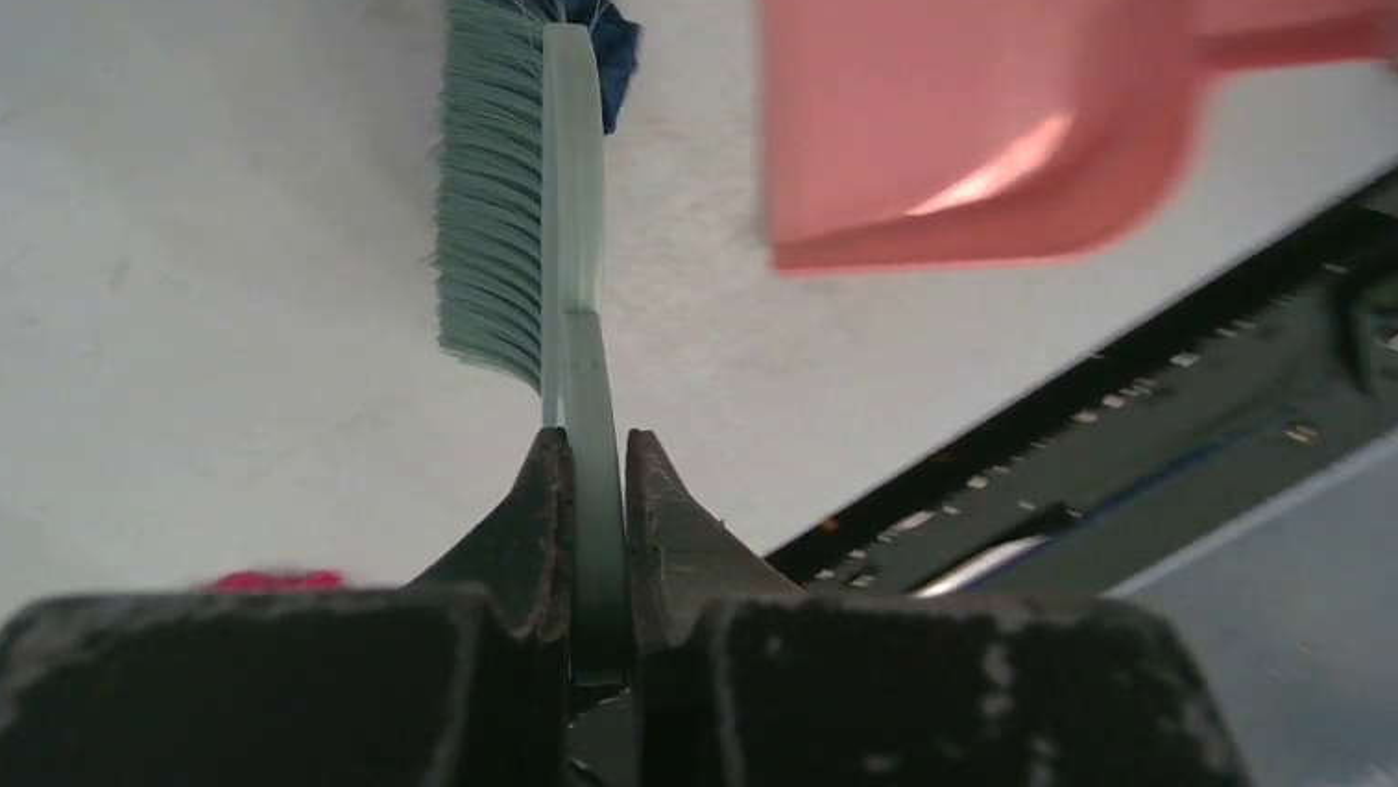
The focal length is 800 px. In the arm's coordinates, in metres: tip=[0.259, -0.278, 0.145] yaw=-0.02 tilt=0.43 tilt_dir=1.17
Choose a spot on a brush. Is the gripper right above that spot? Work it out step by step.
Brush: pixel (516, 154)
Where the gripper would land: (548, 215)
Gap right in the image ~ -0.011 m
Gap up in the image ~ 0.029 m
Image right, in the arm's axes = (cos(yaw), sin(yaw)) = (cos(-0.02), sin(-0.02)) = (1.000, -0.020)
Image up, in the arm's axes = (-sin(yaw), cos(yaw)) = (0.020, 1.000)
Move = gap right * image right + gap up * image up = -0.011 * (1.000, -0.020) + 0.029 * (0.020, 1.000) = (-0.010, 0.029) m
New position = tip + move = (0.259, -0.278) + (-0.010, 0.029) = (0.249, -0.249) m
Distance to move = sqrt((-0.010)**2 + 0.029**2) = 0.031 m
Lined up (within 0.02 m)? 0.031 >= 0.02, so no
